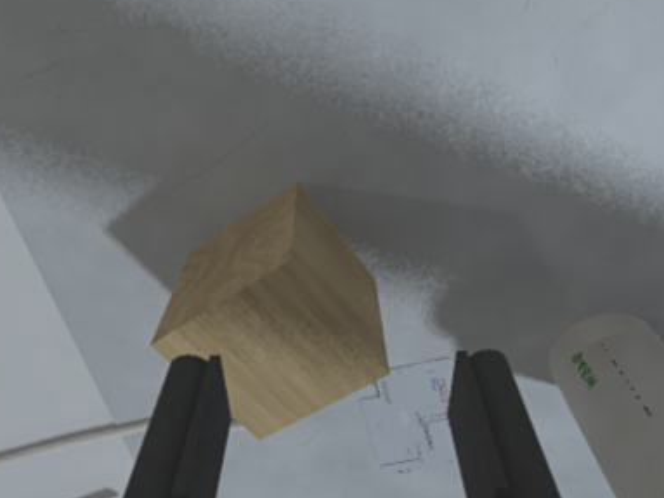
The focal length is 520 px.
Question: Which of point column 110, row 235 and the card @ column 411, row 417 is at the front, depth-wise?
Answer: point column 110, row 235

Question: Which is closer to the camera if you compare the block @ column 278, row 314 and point column 593, row 328?
Answer: block @ column 278, row 314

Question: Is the gap between the camera and point column 89, row 99 smaller than 0.4 m? (yes/no)
Answer: yes

Question: Depth of point column 408, row 80 from the viewer in m? No need to be exact.
Answer: 0.20

Question: Looking at this photo, what's the depth of point column 205, row 318 in m? No need to be exact.
Answer: 0.18

Question: Find the distance between point column 366, row 94 and the camera. In m, please. No need to be exact.
Answer: 0.20

Question: How far does the camera sit from point column 177, row 94 in m? No need to be exact.
Answer: 0.20

